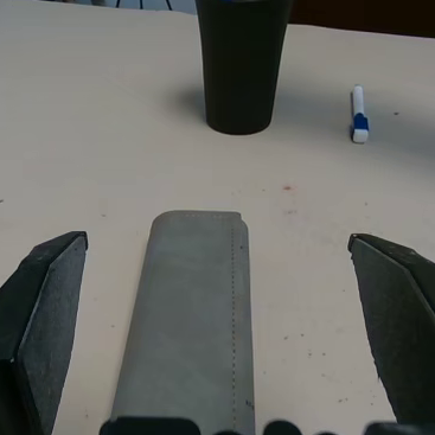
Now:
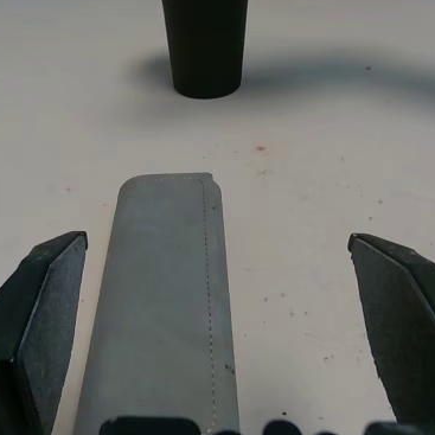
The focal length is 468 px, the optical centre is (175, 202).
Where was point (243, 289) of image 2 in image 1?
[265, 327]
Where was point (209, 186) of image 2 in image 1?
[237, 225]
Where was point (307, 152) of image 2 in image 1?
[332, 195]
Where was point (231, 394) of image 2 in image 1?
[251, 428]
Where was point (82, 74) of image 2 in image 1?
[119, 102]
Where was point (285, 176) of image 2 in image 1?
[309, 218]
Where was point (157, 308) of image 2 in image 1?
[185, 341]
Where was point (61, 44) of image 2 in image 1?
[100, 71]
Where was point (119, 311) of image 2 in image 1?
[149, 341]
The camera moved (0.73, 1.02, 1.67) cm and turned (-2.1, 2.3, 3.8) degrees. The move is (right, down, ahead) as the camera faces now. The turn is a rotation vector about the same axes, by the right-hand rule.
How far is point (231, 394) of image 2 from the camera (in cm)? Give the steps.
Match in image 1: (251, 428)
Lens distortion: small
Corrected for the turn = (251, 428) rotated by (2.1, -2.3, -3.8) degrees = (245, 401)
Parallax in x = 245 - 231 = 14 px
Pixels from centre = 245 - 175 = 70 px
Depth = (focal length · move right - pixels from centre · move ahead) / parallax = (468 · 0.73 - 70 · 1.67) / 14 = (341.64 - 116.9) / 14 = 224.74 / 14 = 16.1 cm
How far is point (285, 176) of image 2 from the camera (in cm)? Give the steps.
Match in image 1: (309, 218)
Lens distortion: small
Corrected for the turn = (309, 218) rotated by (2.1, -2.3, -3.8) degrees = (289, 193)
Parallax in y = 193 - 176 = 17 px
Pixels from centre = 193 - 202 = -9 px
Depth = (focal length · move down - pixels from centre · move ahead) / parallax = (468 · 1.02 - (-9) · 1.67) / 17 = (477.36 - (-15.03)) / 17 = 492.39 / 17 = 29.0 cm
